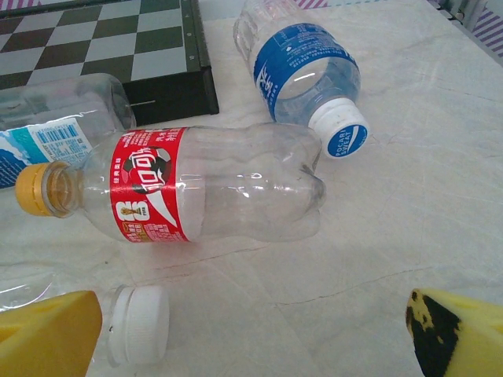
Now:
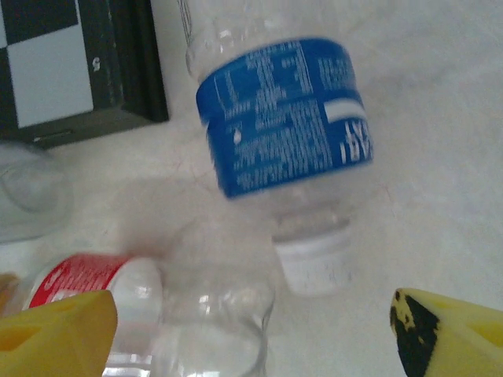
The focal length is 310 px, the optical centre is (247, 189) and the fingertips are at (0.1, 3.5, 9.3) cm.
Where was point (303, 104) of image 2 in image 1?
[322, 35]
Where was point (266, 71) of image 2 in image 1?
[301, 27]
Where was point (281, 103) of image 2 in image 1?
[311, 34]
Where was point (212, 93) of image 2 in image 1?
[271, 42]
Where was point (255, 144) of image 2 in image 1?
[299, 47]
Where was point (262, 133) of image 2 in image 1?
[303, 43]
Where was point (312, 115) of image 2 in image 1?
[327, 38]
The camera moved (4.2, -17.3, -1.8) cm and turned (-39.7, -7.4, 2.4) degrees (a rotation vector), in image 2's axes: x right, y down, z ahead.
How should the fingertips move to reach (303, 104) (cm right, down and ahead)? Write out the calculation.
Match in image 1: (322, 35)
Lens distortion: small
Without the rotation = (322, 35) rotated by (39.7, 7.4, -2.4) degrees = (474, -574)
Parallax in y = -574 - 104 = -678 px
Pixels from centre = -574 - 189 = -763 px
Depth = (focal length · move down - pixels from centre · move ahead) / parallax = (310 · (-17.3) - (-763) · (-1.8)) / (-678) = (-5363 - 1373.4) / (-678) = -6736.4 / (-678) = 9.9 cm
Right of the camera = (x - centre x) · depth / focal length = (303 - 247) · 9.9 / 310 = 1.8 cm
Down from the camera = (y - centre y) · depth / focal length = (104 - 189) · 9.9 / 310 = -2.7 cm
From the fingertips = (right, down, depth) - fingertips = (1.8, -2.7, 9.9) - (0.1, 3.5, 9.3) = (1.7, -6.2, 0.6) cm
Between the fingers? no
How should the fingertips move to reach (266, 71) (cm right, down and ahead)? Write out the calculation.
Match in image 1: (301, 27)
Lens distortion: small
Without the rotation = (301, 27) rotated by (39.7, 7.4, -2.4) degrees = (426, -603)
Parallax in y = -603 - 71 = -674 px
Pixels from centre = -603 - 189 = -792 px
Depth = (focal length · move down - pixels from centre · move ahead) / parallax = (310 · (-17.3) - (-792) · (-1.8)) / (-674) = (-5363 - 1425.6) / (-674) = -6788.6 / (-674) = 10.1 cm
Right of the camera = (x - centre x) · depth / focal length = (266 - 247) · 10.1 / 310 = 0.6 cm
Down from the camera = (y - centre y) · depth / focal length = (71 - 189) · 10.1 / 310 = -3.8 cm
From the fingertips = (right, down, depth) - fingertips = (0.6, -3.8, 10.1) - (0.1, 3.5, 9.3) = (0.5, -7.3, 0.8) cm
Between the fingers? no
